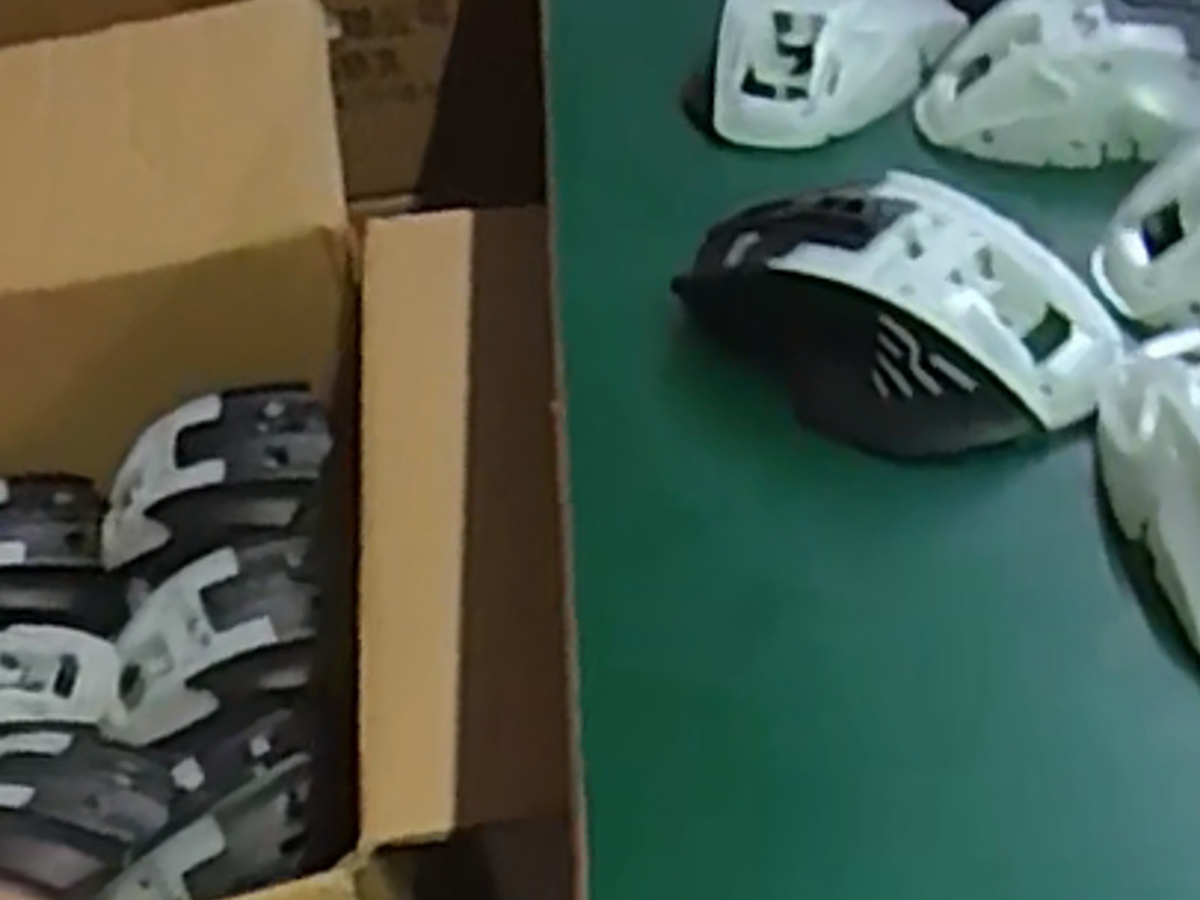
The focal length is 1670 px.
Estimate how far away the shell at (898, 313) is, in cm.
41.0
